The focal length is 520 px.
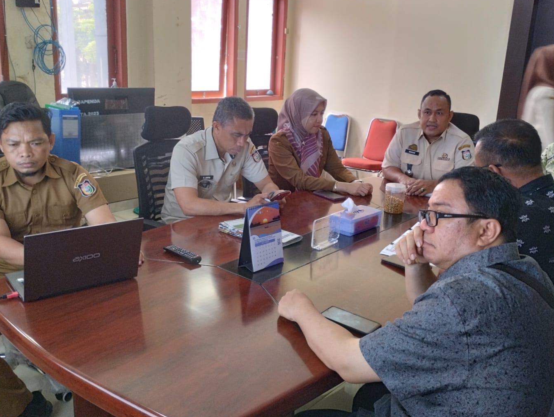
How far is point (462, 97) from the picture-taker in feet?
15.6

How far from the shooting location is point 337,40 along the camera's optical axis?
5.55 meters

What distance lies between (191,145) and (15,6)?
2.35m

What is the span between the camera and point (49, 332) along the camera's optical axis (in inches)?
51.4

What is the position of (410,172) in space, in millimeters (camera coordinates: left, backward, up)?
(-840, -3256, 224)

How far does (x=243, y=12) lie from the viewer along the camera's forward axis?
5367mm

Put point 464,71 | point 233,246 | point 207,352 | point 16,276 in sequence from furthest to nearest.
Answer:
1. point 464,71
2. point 233,246
3. point 16,276
4. point 207,352

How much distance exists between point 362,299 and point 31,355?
2.98 feet

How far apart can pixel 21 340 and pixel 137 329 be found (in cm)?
27

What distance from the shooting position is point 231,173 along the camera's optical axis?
2.72 meters

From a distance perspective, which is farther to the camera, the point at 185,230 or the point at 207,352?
the point at 185,230

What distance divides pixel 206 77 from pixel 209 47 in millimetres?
310

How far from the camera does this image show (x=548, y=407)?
39.3 inches

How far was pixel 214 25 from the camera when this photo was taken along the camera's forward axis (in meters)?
5.34

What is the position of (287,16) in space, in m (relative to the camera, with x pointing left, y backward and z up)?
(-0.11, -5.82, 2.17)

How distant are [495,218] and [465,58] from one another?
3982mm

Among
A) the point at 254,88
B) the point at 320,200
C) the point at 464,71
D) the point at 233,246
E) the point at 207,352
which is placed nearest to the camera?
the point at 207,352

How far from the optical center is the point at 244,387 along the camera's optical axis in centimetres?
113

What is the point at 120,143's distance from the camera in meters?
3.86

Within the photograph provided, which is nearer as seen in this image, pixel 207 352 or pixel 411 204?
pixel 207 352

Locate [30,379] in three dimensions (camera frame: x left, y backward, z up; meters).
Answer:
(1.06, -2.30, -0.74)

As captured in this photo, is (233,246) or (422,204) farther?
(422,204)

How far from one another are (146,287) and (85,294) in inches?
6.8
